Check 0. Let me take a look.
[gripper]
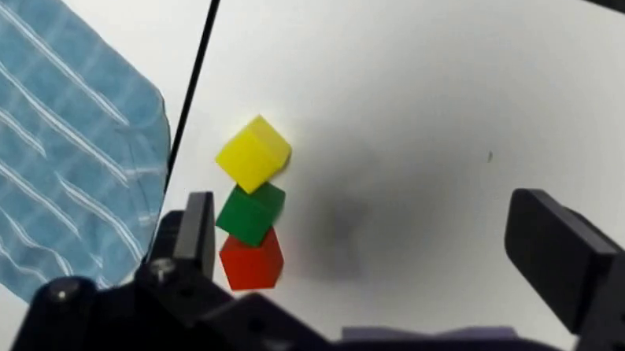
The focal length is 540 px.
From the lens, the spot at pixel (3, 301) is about 71.7cm away.
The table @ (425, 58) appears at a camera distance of 49.2cm.
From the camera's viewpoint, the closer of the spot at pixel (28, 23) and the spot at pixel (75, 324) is the spot at pixel (75, 324).
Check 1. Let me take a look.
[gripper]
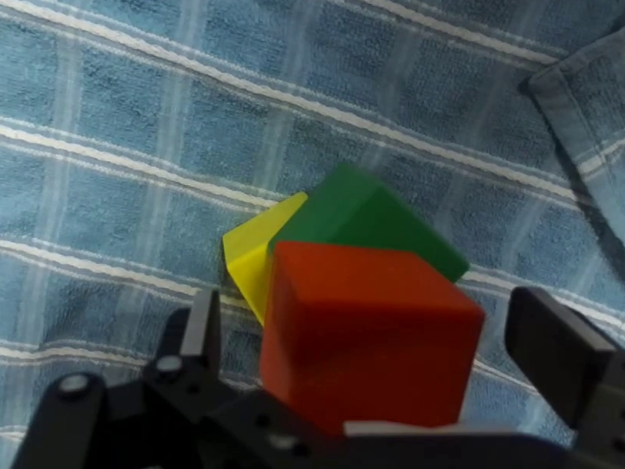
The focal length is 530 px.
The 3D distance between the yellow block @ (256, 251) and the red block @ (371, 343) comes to 10.0cm.
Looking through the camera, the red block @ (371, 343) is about 14.2cm away.
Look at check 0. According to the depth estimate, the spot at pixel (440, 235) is 56.5cm from the camera.
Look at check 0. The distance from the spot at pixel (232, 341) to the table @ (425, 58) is 44.1cm.
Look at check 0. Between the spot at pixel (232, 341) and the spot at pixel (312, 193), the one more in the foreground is the spot at pixel (232, 341).
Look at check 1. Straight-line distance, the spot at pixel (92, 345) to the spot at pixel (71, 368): 2.0cm.
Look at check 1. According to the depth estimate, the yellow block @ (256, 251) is 23.1cm from the camera.
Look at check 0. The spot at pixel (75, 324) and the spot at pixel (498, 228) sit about 50.8cm from each other.
